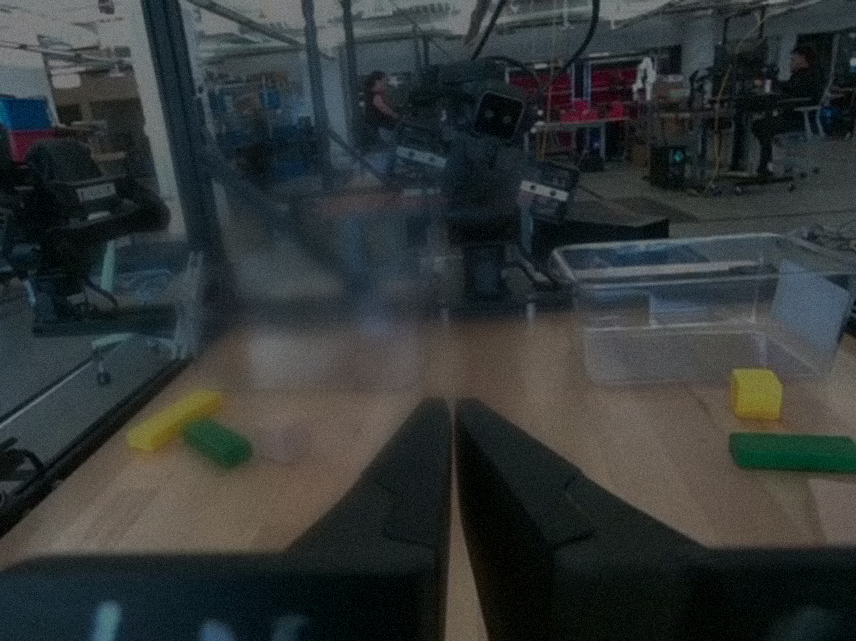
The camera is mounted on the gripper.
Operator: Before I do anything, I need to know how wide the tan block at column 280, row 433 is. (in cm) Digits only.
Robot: 4.1
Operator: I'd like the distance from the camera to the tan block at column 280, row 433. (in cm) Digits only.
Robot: 44.6
